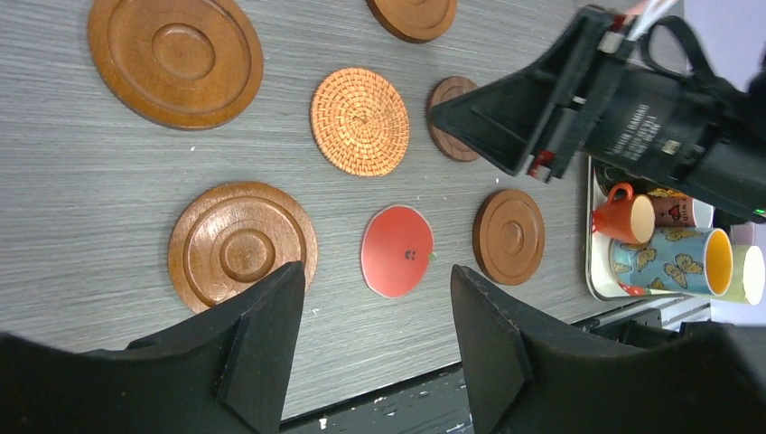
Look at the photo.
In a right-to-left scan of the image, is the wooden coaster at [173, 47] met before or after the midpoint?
after

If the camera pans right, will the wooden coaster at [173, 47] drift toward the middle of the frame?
no

